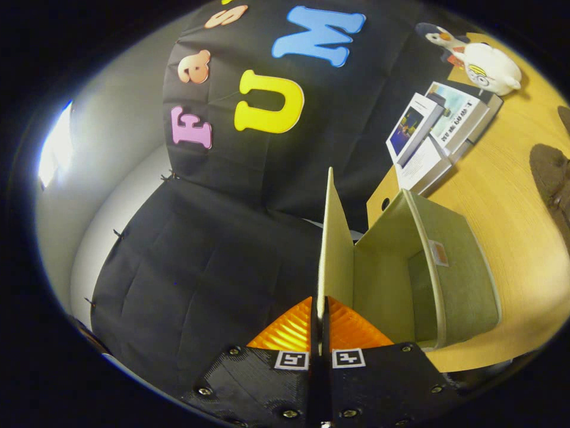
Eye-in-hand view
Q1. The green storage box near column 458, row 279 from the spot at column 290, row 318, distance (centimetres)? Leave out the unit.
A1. 20.5

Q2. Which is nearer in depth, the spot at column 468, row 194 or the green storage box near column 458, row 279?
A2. green storage box near column 458, row 279

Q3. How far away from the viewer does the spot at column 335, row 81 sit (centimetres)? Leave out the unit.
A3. 53.2

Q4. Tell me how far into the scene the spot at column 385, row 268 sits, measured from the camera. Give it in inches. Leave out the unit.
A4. 14.6

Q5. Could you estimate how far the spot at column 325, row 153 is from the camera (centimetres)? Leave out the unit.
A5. 79.6

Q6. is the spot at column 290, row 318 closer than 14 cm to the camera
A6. yes

